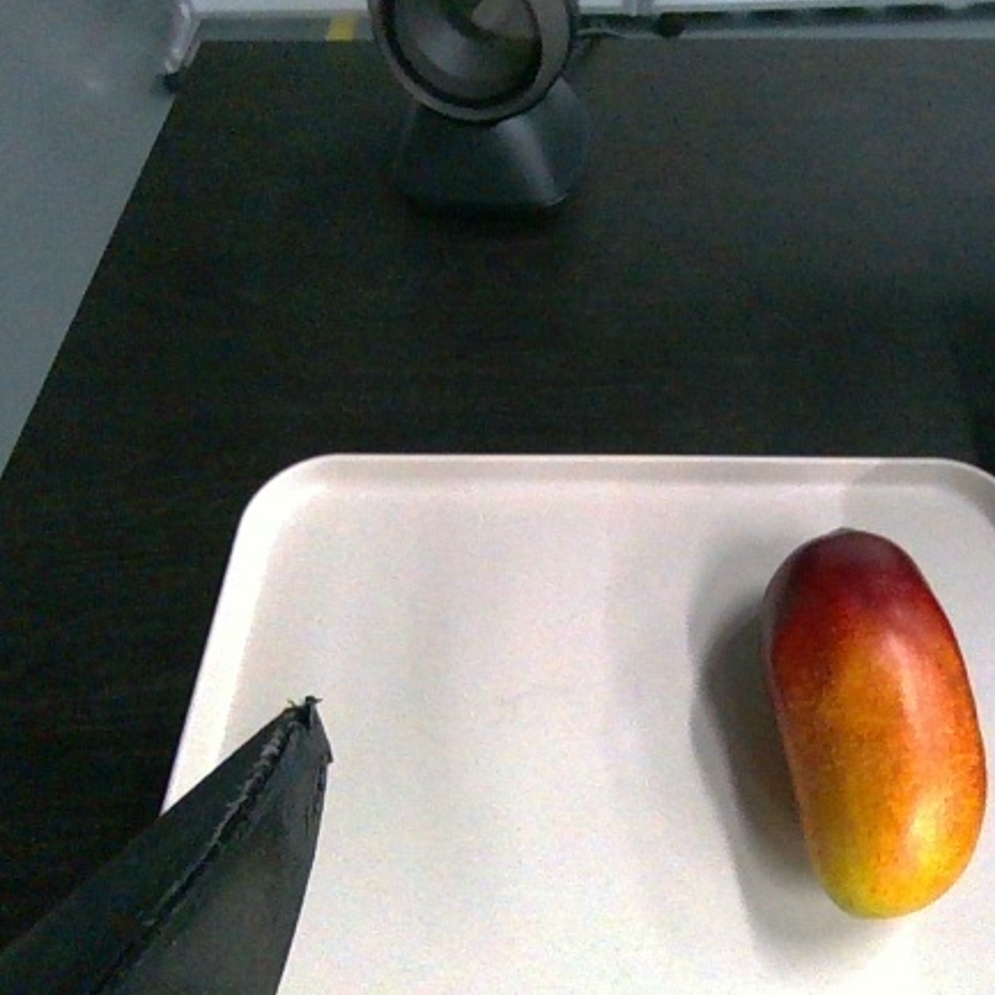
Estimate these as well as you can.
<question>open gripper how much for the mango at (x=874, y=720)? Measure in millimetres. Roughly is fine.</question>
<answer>Something like 57 millimeters.</answer>
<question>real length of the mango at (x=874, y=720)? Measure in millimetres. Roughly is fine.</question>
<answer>Approximately 114 millimeters.</answer>
